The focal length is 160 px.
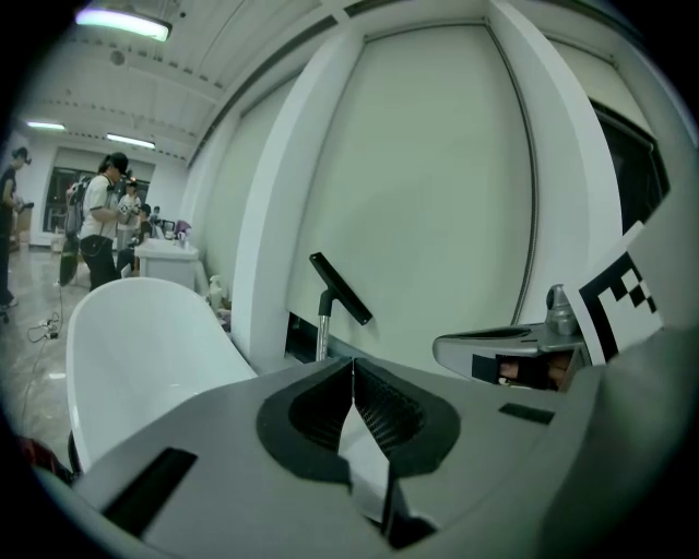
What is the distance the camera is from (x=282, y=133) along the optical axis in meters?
0.531

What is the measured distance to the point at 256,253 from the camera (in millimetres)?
567

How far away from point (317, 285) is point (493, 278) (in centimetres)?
55.8

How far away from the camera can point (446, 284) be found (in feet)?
1.302

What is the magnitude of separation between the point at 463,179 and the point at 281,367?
3.500ft

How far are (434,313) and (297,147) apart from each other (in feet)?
2.578

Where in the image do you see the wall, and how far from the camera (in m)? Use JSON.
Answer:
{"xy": [437, 165], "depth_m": 0.402}

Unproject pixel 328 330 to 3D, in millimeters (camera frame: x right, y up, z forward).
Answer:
(-65, -147, 460)

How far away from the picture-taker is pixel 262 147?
95.5 centimetres

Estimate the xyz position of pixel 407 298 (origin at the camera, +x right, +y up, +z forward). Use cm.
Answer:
(16.0, -5.4, 44.7)

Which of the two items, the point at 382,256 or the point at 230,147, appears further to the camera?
the point at 230,147

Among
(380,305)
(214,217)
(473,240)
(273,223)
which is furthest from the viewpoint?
(214,217)

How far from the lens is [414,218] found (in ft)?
1.444

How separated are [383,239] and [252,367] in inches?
29.81

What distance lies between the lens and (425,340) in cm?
41.8

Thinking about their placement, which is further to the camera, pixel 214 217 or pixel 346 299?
pixel 214 217

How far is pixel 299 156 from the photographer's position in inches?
22.72

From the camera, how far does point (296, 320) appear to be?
1.032m
